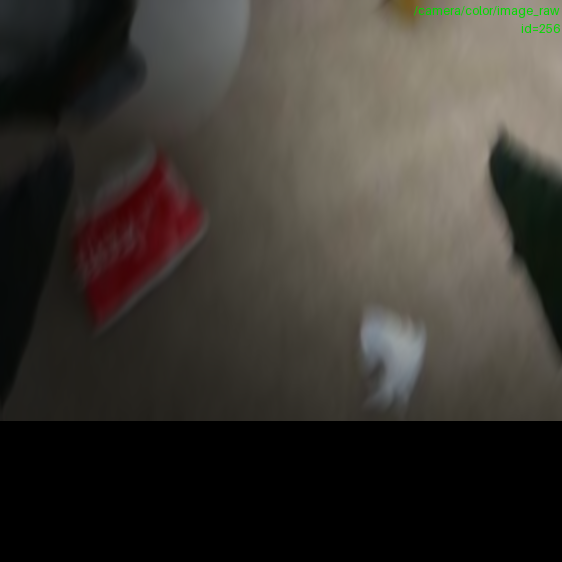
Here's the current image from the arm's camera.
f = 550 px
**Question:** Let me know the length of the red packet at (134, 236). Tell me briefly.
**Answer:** I'd put the red packet at (134, 236) at 15.0 centimeters.

